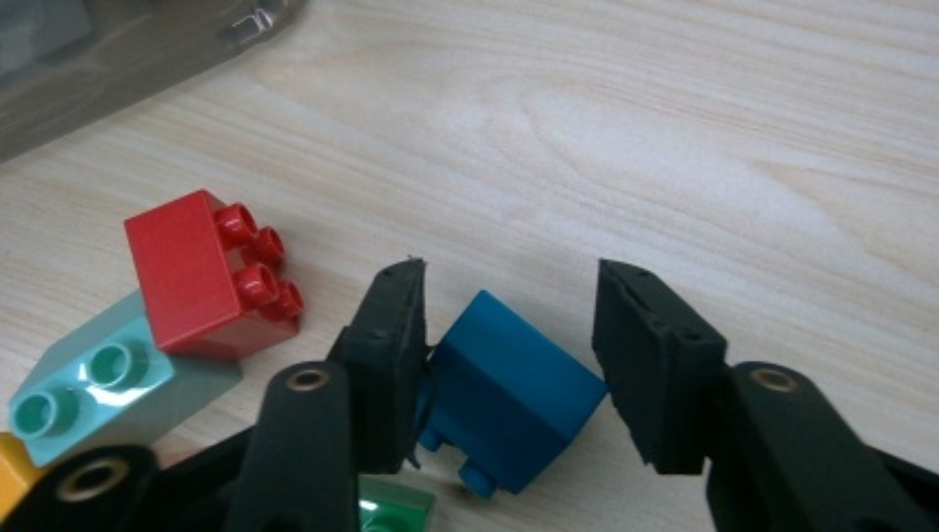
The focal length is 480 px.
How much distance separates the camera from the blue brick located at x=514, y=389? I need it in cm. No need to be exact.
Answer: Somewhere near 9 cm.
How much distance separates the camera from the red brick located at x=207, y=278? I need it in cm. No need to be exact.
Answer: Somewhere near 10 cm.
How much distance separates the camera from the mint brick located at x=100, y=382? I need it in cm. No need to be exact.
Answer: Somewhere near 10 cm.
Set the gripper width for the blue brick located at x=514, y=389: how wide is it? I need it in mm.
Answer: 29 mm wide.
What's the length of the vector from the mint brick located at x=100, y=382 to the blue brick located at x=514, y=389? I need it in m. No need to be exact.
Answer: Best guess: 0.08 m.
